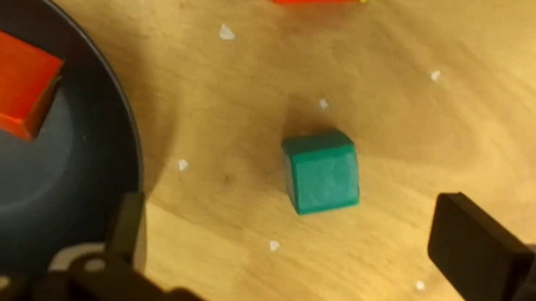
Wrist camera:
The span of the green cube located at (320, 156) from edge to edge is 36 millimetres.
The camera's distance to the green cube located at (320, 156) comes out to 262 millimetres.
